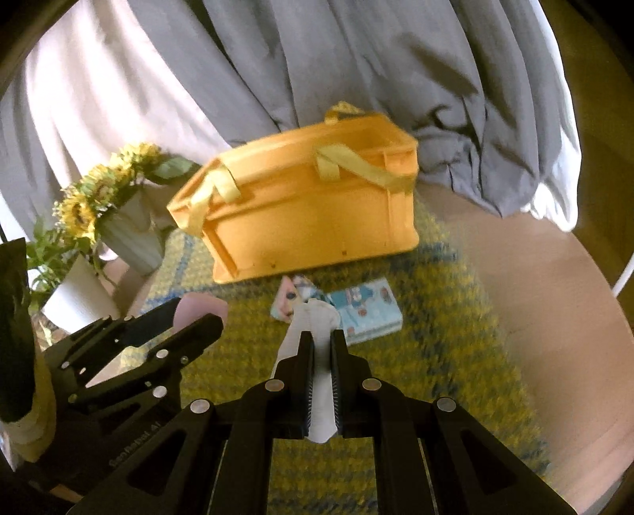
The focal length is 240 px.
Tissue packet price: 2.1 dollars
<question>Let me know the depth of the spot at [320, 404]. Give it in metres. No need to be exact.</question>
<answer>approximately 0.11m</answer>
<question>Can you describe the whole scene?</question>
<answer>A black gripper is holding a piece of white material above a green-yellow and blue woven cloth on a wooden surface. Behind it are an orange bin with yellow straps and a small patterned packet, with yellow flowers in white pots to the left. Grey and white fabric hangs in the background.</answer>
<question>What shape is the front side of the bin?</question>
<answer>The front side of the bin is roughly rectangular.</answer>
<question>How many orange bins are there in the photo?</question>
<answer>There is one orange bin.</answer>
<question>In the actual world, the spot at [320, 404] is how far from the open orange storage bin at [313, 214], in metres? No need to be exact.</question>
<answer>approximately 0.21m</answer>
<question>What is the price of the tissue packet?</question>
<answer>The tissue packet costs 2.1 dollars.</answer>
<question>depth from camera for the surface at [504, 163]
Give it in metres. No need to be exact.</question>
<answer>approximately 0.28m</answer>
